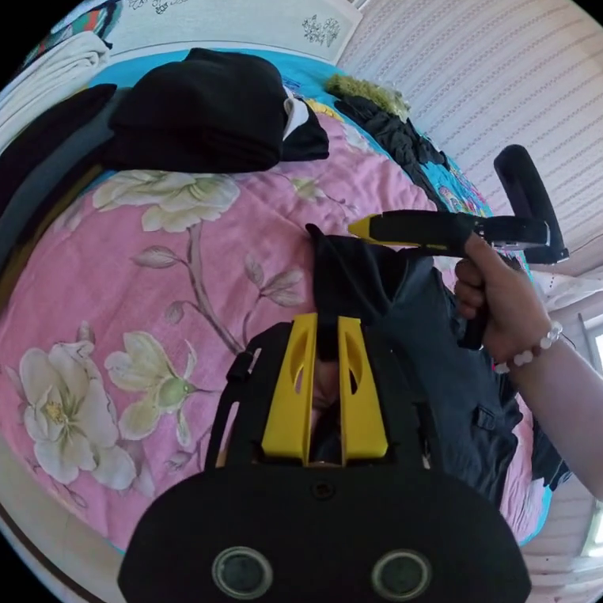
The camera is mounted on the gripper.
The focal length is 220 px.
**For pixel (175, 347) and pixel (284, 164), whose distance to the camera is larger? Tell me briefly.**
Pixel (284, 164), by depth.

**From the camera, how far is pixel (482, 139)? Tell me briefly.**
I'd say 131.3 centimeters.

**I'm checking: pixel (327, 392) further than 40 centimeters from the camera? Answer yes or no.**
no

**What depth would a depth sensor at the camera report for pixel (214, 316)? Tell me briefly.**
I'd say 24.8 centimeters.

